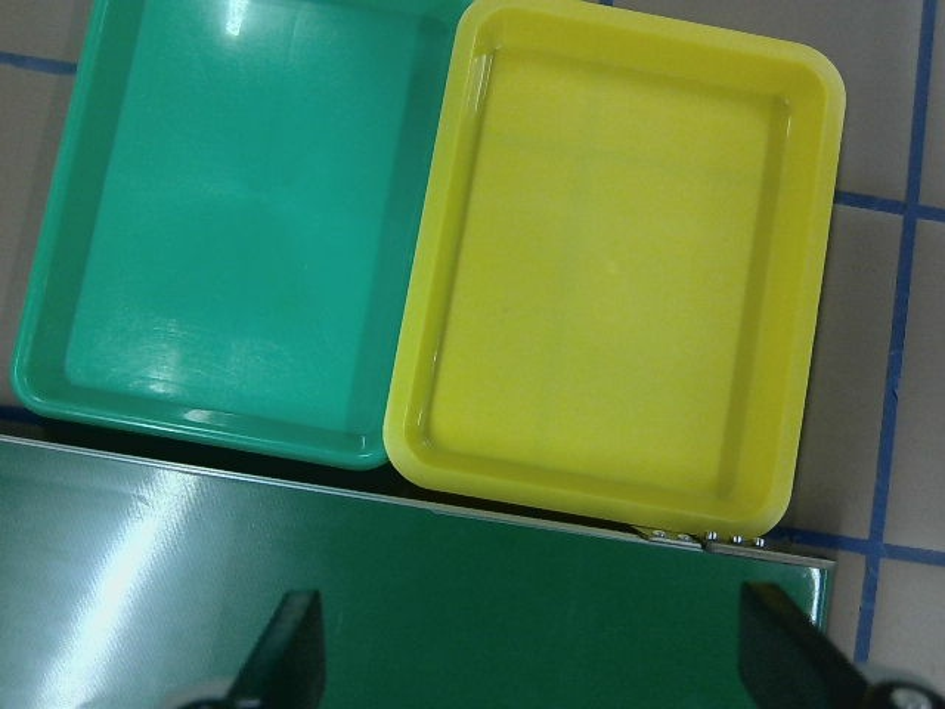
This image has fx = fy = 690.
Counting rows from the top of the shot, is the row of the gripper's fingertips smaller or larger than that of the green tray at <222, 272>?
larger
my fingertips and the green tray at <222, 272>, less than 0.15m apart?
nope
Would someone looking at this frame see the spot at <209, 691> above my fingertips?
nope
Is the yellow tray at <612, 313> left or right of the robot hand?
right
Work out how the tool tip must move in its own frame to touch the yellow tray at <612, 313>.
0.080m to the right, then 0.051m up, then 0.313m forward
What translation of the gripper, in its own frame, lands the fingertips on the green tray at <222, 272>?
0.182m to the left, then 0.079m up, then 0.310m forward
